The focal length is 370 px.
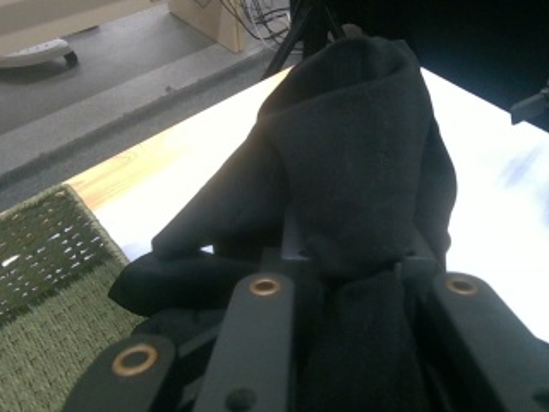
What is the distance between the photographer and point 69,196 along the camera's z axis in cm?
35.3

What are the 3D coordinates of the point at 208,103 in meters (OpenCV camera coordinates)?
(-0.276, -0.432, 1.603)

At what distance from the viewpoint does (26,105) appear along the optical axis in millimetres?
1590

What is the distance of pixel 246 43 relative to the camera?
1.887 m

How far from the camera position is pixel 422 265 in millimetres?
83

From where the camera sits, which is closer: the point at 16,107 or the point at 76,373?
the point at 76,373

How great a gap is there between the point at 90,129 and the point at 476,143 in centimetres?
141.2

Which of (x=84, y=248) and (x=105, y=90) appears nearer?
(x=84, y=248)

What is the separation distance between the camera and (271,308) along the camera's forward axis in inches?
2.63

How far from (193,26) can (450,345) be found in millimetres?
2213

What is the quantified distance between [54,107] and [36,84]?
0.193 m

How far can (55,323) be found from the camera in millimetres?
387

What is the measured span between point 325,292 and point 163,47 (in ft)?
6.681

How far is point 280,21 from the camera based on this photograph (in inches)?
76.72

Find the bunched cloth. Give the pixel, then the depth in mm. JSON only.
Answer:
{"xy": [361, 162], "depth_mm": 91}

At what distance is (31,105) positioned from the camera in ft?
5.218

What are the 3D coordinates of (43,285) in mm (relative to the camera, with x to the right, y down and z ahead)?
(-237, 83, 402)
